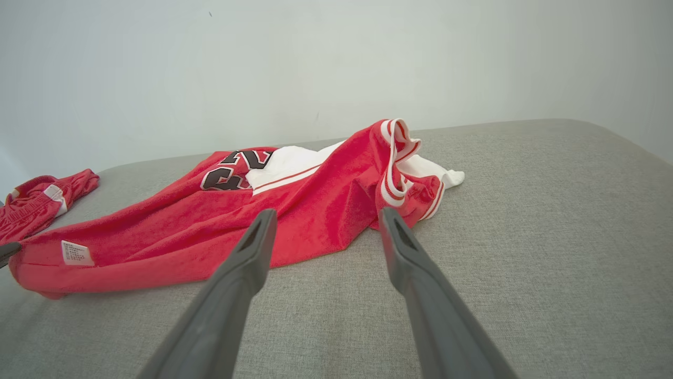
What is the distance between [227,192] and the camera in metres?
0.306

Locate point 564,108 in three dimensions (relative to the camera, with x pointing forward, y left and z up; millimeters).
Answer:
(544, -501, 224)

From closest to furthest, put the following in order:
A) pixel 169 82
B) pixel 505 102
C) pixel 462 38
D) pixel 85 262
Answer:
pixel 85 262
pixel 462 38
pixel 505 102
pixel 169 82

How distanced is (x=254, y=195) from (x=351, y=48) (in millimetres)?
419

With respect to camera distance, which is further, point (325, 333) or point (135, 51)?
point (135, 51)

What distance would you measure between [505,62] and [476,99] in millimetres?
83

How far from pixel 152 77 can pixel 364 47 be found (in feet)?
1.690

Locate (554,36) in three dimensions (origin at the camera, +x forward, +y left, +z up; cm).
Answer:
(47.4, -42.4, 33.7)

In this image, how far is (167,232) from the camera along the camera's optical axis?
27.8cm

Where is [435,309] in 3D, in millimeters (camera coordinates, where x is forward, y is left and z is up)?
(68, -26, -27)

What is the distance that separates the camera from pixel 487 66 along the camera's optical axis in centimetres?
52.1

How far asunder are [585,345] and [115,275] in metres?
0.376

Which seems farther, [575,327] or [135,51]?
[135,51]

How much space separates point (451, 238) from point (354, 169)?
0.111 meters

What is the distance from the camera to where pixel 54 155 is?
78.3 centimetres

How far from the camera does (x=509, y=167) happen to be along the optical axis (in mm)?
301

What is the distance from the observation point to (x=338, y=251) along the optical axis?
240mm

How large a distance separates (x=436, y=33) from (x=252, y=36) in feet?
1.249

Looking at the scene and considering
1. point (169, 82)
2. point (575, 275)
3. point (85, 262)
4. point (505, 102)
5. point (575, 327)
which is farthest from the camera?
point (169, 82)

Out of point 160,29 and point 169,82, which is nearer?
point 160,29

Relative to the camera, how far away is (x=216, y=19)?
527 mm

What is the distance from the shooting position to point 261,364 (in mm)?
183

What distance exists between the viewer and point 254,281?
8.6 centimetres
